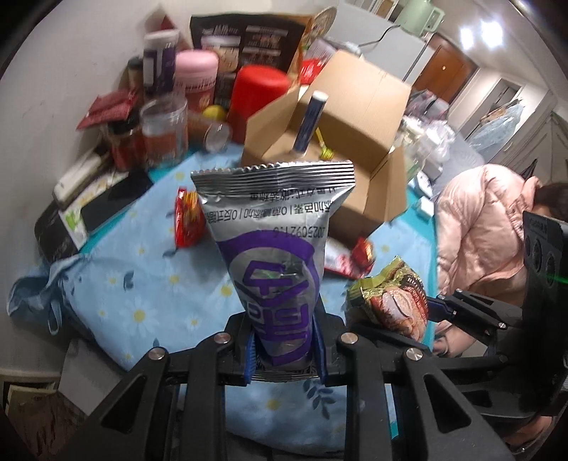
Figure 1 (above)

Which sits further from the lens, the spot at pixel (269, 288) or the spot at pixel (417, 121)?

the spot at pixel (417, 121)

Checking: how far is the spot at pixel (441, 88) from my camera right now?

223.4 centimetres

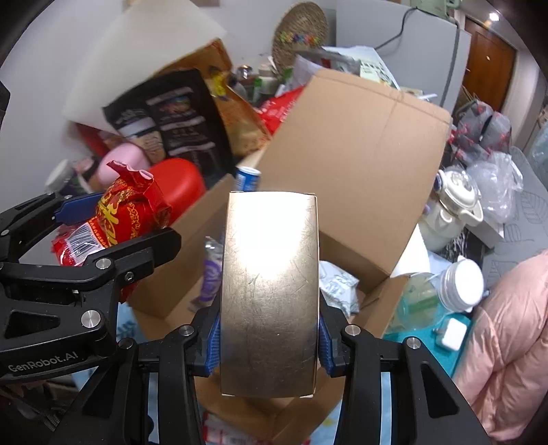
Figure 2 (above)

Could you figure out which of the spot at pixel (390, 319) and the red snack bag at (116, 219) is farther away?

the spot at pixel (390, 319)

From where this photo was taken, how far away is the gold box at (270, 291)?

8.9 centimetres

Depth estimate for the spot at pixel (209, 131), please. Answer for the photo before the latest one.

33.0 centimetres

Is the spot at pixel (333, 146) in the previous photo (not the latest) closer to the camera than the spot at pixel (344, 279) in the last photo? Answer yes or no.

no

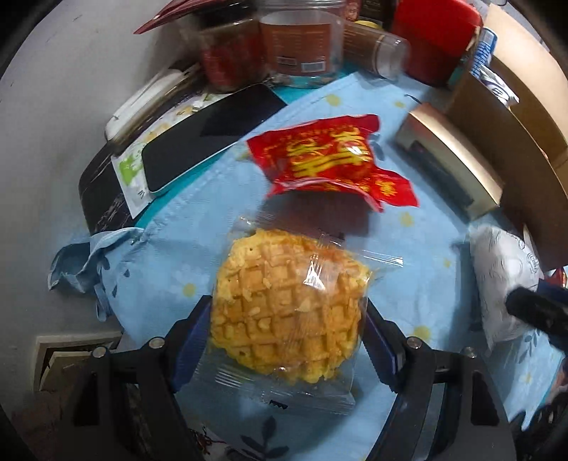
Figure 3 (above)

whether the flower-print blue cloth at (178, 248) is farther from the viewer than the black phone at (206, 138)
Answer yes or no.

no

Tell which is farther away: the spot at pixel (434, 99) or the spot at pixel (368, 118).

the spot at pixel (434, 99)

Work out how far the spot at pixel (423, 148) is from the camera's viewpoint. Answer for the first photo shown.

33.4 centimetres

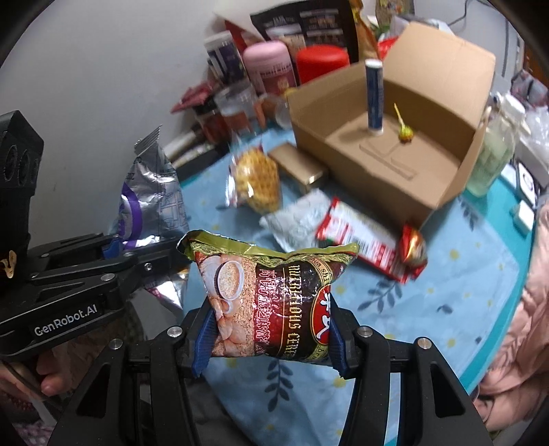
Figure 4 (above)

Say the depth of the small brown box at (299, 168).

29.9 centimetres

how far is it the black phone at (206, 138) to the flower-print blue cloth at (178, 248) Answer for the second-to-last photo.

9.9 centimetres

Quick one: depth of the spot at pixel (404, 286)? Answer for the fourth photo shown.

22.1 centimetres

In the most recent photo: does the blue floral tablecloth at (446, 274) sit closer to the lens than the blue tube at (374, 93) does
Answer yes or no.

yes

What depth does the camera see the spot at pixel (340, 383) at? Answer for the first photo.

6.6 centimetres

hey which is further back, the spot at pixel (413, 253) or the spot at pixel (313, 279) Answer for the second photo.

the spot at pixel (413, 253)

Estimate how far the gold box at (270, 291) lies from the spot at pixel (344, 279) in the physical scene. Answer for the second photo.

17.2 centimetres

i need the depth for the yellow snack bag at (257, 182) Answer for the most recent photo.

26.2 centimetres

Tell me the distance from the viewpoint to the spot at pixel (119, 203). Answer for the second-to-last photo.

17.0 centimetres

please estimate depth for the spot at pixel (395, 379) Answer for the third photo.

6.0 centimetres

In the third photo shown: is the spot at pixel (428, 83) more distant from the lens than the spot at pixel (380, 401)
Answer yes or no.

yes

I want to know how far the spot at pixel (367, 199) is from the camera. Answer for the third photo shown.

10.3 centimetres

